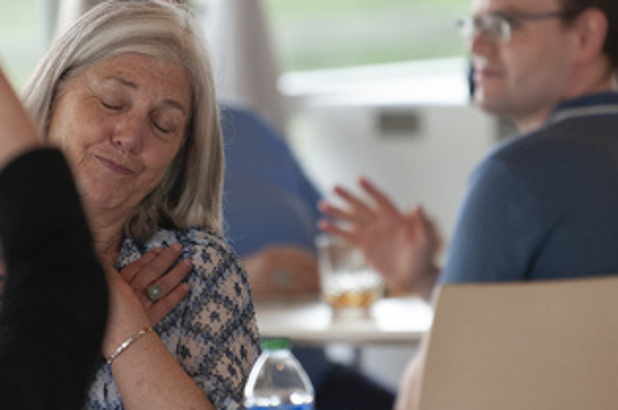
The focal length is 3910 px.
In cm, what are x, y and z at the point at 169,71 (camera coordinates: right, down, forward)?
(-20, -19, 562)

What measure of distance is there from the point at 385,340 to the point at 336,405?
1.45 metres

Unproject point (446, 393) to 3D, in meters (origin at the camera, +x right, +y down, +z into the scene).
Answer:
(0.23, 0.31, 6.43)

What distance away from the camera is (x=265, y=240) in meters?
9.51

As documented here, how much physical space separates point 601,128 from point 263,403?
2357 mm

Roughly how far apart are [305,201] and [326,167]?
111 inches

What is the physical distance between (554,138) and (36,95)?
1674 mm

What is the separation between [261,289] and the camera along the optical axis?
9.27 metres

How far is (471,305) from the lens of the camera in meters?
6.34

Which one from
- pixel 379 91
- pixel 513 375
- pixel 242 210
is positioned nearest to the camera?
pixel 513 375

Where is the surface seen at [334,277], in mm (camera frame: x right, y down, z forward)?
(56, 161, 8657)

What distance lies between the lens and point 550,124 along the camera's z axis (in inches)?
285

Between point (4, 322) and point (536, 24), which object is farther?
point (536, 24)

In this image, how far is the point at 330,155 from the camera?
12650mm

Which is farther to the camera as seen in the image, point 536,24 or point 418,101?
point 418,101

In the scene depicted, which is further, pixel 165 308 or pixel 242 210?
pixel 242 210

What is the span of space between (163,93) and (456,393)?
42.0 inches

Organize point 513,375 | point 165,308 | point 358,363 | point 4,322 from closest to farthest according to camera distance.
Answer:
point 4,322 → point 165,308 → point 513,375 → point 358,363

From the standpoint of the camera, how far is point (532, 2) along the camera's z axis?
774 cm

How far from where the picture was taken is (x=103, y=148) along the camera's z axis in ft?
17.8

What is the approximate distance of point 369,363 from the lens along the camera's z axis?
40.1 feet

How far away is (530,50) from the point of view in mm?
7692

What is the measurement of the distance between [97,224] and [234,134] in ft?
12.9
